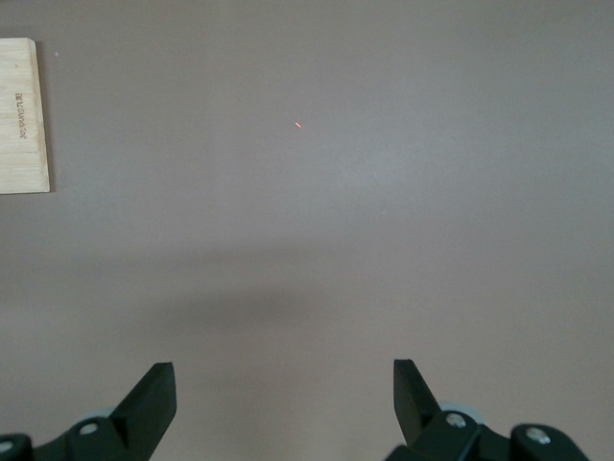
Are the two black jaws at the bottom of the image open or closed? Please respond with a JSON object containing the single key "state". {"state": "open"}
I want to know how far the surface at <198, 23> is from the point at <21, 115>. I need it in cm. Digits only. 31.6
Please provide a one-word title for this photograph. Gripper
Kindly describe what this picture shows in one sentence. The picture shows a mostly bare, greyish surface with a pale wooden item partly visible at the left edge and two black gripper fingers at the bottom.
